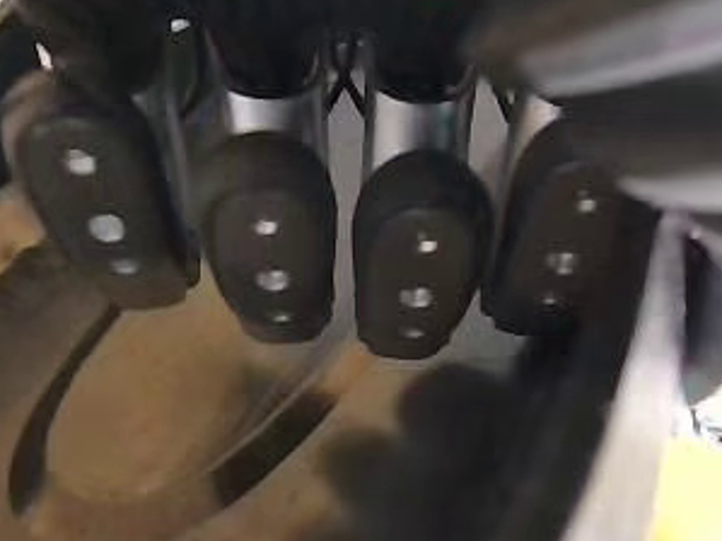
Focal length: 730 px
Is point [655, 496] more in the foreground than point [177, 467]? Yes.
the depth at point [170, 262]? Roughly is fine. 4 in.
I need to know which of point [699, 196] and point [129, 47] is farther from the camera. Point [129, 47].
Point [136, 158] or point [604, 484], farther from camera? Point [136, 158].
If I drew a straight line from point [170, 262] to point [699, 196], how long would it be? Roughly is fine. 3 in.
